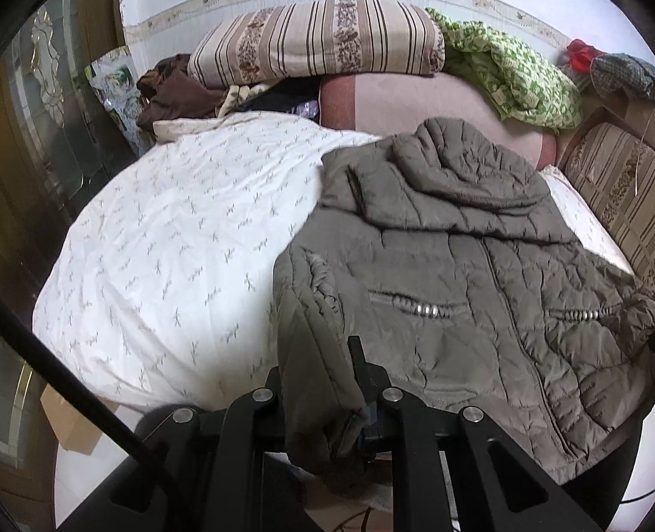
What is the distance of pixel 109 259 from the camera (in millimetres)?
336

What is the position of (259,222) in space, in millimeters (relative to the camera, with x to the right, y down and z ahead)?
(-105, -67, 391)

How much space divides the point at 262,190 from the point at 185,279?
0.22 metres

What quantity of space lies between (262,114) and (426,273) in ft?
2.19

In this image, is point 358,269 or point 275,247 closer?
point 358,269

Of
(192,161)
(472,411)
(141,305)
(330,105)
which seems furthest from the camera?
(330,105)

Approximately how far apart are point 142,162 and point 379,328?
737 millimetres

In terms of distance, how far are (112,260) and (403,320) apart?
452 mm

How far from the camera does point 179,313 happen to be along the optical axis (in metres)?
0.28

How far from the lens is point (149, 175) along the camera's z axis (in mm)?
526

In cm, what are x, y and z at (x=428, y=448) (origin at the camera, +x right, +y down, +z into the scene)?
(2.5, 4.5, 5.0)

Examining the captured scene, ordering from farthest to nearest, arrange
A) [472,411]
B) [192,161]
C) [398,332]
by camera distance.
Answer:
1. [192,161]
2. [398,332]
3. [472,411]

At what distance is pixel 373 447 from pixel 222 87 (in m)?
0.90

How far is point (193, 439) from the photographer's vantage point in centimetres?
5.4

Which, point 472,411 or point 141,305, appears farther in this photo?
point 141,305

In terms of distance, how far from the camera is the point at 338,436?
6.7cm

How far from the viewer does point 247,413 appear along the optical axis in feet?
0.22

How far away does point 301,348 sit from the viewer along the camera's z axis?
0.09 m

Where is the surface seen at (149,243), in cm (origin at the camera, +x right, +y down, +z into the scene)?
(-29.5, -4.0, 36.3)

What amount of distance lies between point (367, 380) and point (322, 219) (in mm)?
268

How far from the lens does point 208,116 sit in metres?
0.63

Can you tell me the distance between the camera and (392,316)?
25.1 cm

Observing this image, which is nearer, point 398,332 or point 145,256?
point 398,332
